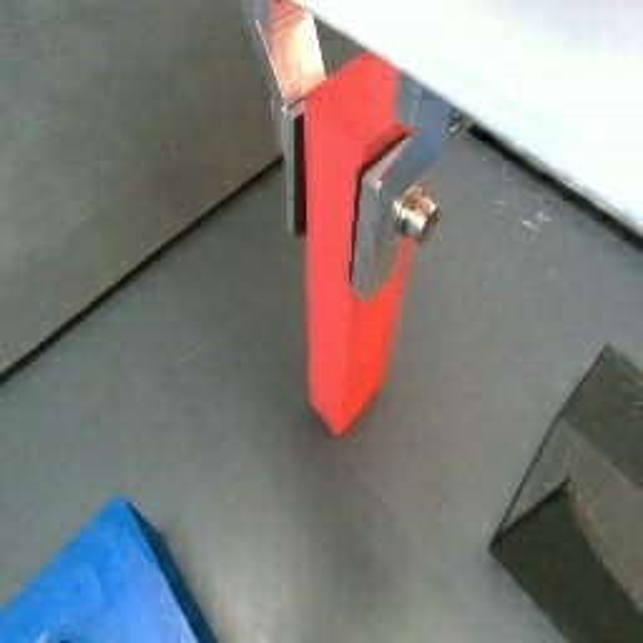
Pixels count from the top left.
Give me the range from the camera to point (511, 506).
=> Relative to the camera, point (511, 506) sits at a depth of 21.1 centimeters.
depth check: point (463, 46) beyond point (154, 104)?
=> No.
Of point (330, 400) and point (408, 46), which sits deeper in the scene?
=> Given point (330, 400) and point (408, 46), the farther one from the lens is point (330, 400).
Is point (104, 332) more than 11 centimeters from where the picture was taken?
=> Yes.
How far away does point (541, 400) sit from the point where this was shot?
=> Seen from the camera, point (541, 400) lies at a depth of 24.3 centimeters.
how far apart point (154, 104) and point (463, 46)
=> The direct distance between point (154, 104) and point (463, 46) works out to 26.1 centimeters.
